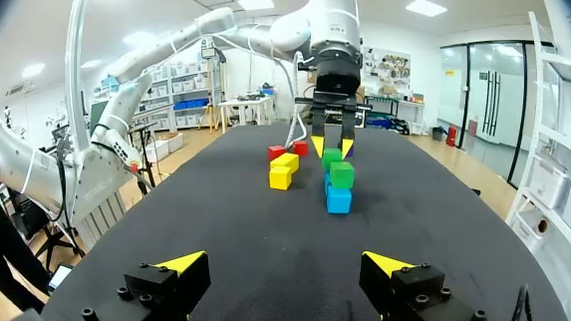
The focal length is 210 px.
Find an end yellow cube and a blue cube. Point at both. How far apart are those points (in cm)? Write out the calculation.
End yellow cube: at (280, 175), depth ≈ 35.2 cm
Blue cube: at (340, 197), depth ≈ 28.4 cm
Offset across the image ≈ 9.1 cm
Depth offset = 35.2 - 28.4 = 6.8 cm
Distance = √(offset across the image² + depth offset²) = √(9.1² + 6.8²) = 11.4 cm
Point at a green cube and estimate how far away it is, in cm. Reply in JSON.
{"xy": [331, 154], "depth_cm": 34.0}
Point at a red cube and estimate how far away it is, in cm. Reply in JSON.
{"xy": [276, 151], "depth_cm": 45.8}
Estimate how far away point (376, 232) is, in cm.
25.2
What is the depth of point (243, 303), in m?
0.164
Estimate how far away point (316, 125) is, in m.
0.352
